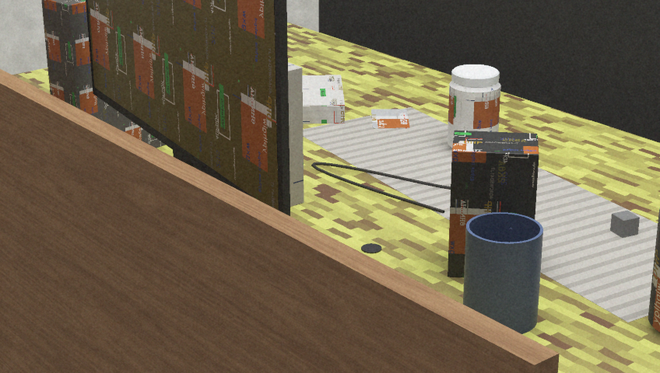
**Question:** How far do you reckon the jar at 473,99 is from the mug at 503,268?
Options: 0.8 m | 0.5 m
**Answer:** 0.5 m

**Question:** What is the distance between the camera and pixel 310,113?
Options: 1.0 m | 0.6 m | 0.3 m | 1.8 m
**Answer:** 1.8 m

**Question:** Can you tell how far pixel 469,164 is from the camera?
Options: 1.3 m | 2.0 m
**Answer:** 1.3 m

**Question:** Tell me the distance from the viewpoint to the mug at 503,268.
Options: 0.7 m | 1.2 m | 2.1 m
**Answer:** 1.2 m

